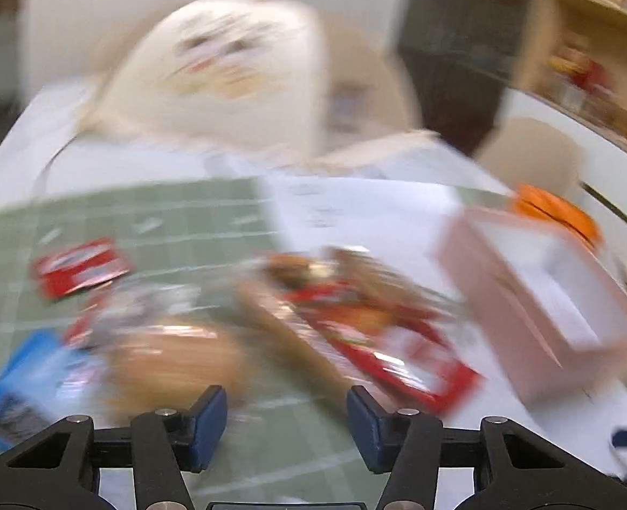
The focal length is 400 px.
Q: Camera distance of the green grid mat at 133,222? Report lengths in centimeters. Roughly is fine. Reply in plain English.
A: Depth: 36 cm.
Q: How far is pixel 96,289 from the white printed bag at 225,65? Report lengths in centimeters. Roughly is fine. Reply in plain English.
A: The distance is about 41 cm.
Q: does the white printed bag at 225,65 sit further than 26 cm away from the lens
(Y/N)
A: Y.
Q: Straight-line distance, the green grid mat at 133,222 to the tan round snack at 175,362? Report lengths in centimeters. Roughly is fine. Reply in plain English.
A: Roughly 21 cm in a straight line.
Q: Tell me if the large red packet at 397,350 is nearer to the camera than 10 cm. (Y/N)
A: N.
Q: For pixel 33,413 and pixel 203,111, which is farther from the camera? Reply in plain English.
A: The more distant is pixel 203,111.
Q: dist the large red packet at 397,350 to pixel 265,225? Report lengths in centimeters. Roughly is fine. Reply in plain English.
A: Best guess: 21 cm.
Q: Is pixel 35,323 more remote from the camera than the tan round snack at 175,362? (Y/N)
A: Y.
